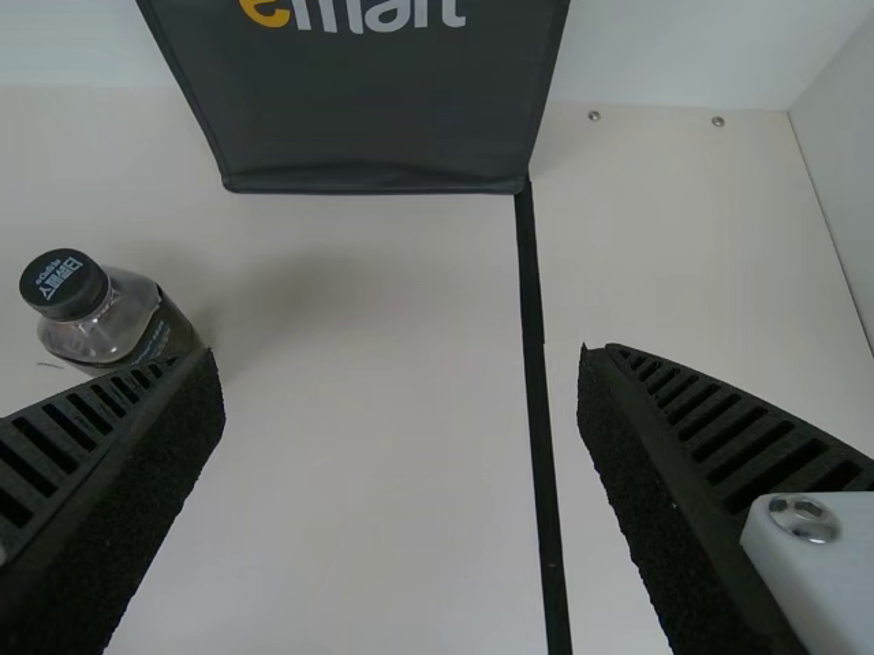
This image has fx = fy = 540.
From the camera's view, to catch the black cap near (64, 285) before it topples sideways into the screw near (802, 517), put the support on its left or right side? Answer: right
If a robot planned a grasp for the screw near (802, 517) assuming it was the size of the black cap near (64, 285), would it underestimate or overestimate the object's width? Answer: overestimate
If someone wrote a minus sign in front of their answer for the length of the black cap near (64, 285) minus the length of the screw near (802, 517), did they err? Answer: yes
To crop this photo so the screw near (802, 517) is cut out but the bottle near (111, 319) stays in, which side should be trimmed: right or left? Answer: right
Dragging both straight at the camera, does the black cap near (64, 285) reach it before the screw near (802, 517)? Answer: no
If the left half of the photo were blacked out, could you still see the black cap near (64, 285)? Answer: no
